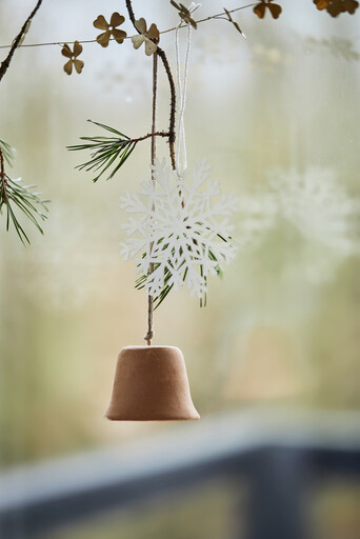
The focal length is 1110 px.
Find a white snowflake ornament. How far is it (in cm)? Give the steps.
Pixel: (178, 230)
Edges: (160, 299), (185, 172)
Apparent size = sqrt((185 - 160)**2 + (299 - 172)**2) = 129 px
Physical size ~ 9.5 cm
Distance from the camera = focal length * physical size / apparent size = 1110 * 9.5 / 129 = 81.7 cm
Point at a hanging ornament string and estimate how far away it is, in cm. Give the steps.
Pixel: (153, 179)
Edges: (148, 345), (155, 53)
Apparent size = sqrt((155 - 148)**2 + (345 - 53)**2) = 292 px
Physical size ~ 21.5 cm
Distance from the camera = focal length * physical size / apparent size = 1110 * 21.5 / 292 = 81.7 cm
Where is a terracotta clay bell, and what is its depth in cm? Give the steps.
Pixel: (151, 385)
Edges: (114, 381), (188, 390)
Apparent size = sqrt((188 - 114)**2 + (390 - 381)**2) = 75 px
Physical size ~ 5.4 cm
Distance from the camera = focal length * physical size / apparent size = 1110 * 5.4 / 75 = 79.9 cm
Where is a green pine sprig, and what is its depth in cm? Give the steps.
Pixel: (105, 152)
Edges: (76, 166), (138, 140)
Apparent size = sqrt((138 - 76)**2 + (166 - 140)**2) = 67 px
Physical size ~ 5.2 cm
Distance from the camera = focal length * physical size / apparent size = 1110 * 5.2 / 67 = 86.1 cm
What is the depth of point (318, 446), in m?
1.18
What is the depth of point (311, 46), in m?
1.19
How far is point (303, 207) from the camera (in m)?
1.21
